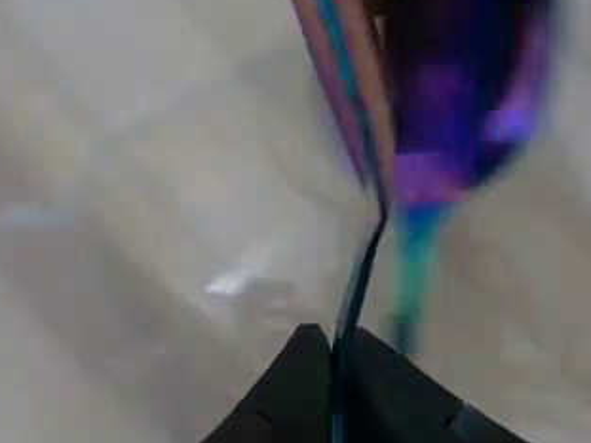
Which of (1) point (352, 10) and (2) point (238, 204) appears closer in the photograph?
(1) point (352, 10)

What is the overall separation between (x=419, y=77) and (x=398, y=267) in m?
0.046

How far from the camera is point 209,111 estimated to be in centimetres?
15.7

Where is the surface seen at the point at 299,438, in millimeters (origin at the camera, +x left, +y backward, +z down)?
(0, -64, 23)

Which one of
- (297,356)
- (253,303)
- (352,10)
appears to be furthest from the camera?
(253,303)

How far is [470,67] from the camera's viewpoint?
124mm

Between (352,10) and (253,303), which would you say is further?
(253,303)

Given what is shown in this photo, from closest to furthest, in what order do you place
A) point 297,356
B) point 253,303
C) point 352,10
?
1. point 297,356
2. point 352,10
3. point 253,303

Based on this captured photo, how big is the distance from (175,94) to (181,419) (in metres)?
0.084

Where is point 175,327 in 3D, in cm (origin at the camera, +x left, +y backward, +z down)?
(3.1, -15.6, 2.7)

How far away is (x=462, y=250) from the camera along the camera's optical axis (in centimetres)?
14.5

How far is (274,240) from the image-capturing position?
152 millimetres

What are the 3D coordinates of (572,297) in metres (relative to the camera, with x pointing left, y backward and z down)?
(-0.063, -0.140, 0.017)

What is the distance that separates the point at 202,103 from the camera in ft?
0.518

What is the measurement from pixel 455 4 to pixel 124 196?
92mm

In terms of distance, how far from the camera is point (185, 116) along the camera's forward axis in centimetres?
15.8

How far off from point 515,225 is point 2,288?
135 millimetres

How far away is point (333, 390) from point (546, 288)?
0.253 feet

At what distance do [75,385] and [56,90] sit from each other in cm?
8.0

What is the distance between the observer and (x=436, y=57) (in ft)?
0.408

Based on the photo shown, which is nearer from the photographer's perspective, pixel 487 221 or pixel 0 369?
pixel 487 221

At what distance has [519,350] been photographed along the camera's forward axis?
141mm

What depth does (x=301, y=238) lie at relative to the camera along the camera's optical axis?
151 mm
